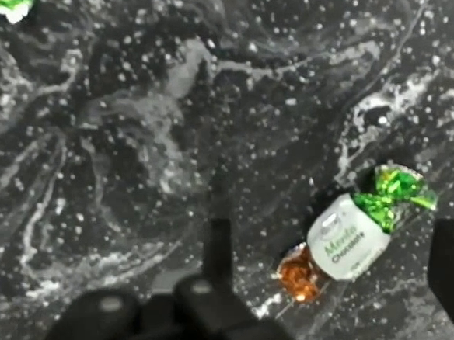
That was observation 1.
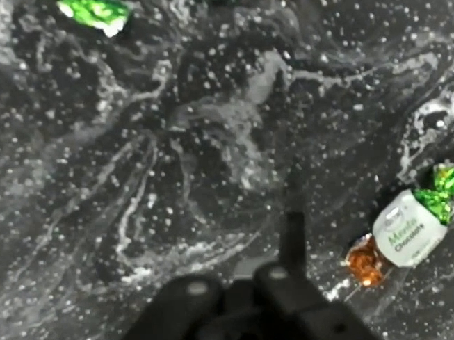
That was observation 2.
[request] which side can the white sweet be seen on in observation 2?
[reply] right
